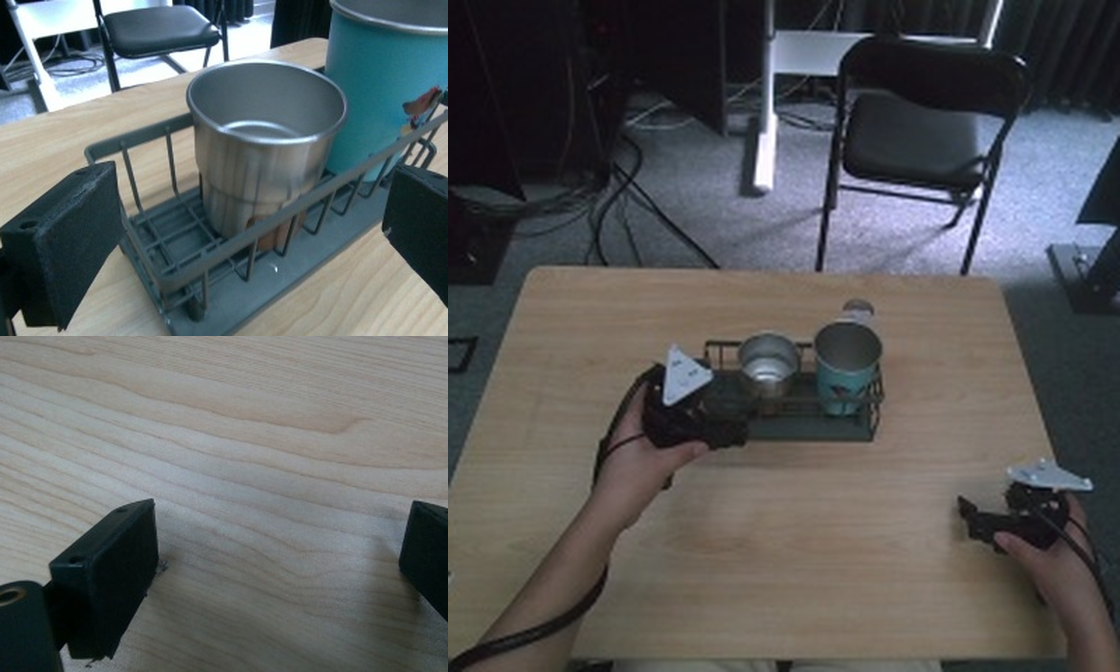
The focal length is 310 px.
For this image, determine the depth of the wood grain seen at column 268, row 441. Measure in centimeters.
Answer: 12.3 cm
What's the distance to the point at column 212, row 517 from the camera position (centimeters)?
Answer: 10.9 cm
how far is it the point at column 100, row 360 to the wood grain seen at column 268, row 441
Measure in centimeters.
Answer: 9.6 cm
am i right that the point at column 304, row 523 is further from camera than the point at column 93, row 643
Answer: yes
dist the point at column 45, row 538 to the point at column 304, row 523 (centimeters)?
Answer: 9.0 cm
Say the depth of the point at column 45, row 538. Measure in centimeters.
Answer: 11.1 cm
